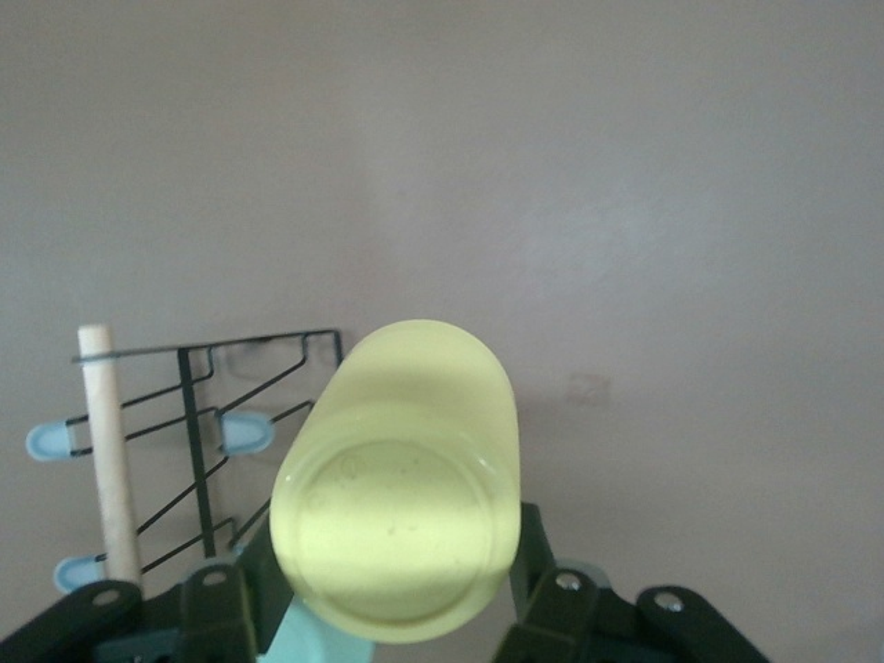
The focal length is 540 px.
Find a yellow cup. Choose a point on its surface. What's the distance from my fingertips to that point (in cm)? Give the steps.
Where the fingertips would meet: at (410, 528), depth ≈ 16.4 cm
Yellow cup: at (394, 503), depth ≈ 11.6 cm
Forward = object depth - fingertip depth = 11.6 - 16.4 = -4.8 cm
Right of the fingertips ≈ 0.0 cm
Down from the fingertips ≈ -2.3 cm
Total distance = √(forward² + right² + down²) = √((-4.8)² + 0.0² + (-2.3)²) = 5.3 cm
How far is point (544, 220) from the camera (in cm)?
39.0
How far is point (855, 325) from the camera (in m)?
0.365
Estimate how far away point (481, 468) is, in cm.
11.5
